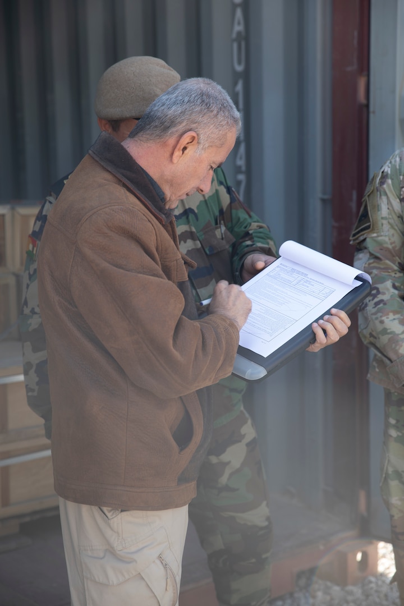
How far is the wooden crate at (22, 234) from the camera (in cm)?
328.1
